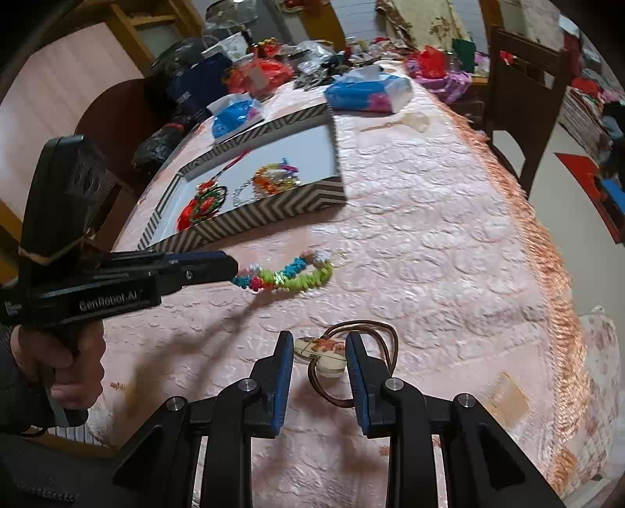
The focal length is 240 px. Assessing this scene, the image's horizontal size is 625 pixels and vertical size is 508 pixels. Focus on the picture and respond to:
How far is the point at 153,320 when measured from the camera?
0.261 m

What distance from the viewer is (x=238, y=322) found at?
211mm

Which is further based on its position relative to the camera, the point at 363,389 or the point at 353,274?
the point at 353,274

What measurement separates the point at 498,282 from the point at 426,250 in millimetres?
65

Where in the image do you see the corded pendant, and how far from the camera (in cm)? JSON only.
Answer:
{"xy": [324, 350], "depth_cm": 13.3}

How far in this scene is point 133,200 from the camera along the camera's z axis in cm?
83.7

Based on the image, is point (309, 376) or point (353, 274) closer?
point (309, 376)

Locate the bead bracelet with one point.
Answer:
(289, 274)

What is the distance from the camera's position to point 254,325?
0.667 ft

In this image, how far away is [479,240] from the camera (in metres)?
0.165

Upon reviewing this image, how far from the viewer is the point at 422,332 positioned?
15.1 centimetres

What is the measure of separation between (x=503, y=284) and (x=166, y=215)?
491mm

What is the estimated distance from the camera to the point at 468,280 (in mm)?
155

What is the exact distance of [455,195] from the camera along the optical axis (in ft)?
0.638

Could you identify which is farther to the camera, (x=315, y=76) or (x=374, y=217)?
(x=315, y=76)

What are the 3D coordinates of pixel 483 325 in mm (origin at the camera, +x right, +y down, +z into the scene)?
(118, 33, 136)

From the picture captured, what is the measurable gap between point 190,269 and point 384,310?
0.136 m

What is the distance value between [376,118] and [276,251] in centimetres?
27.4

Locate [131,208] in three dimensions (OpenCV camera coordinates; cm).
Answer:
(-82.5, -31.2, 82.6)
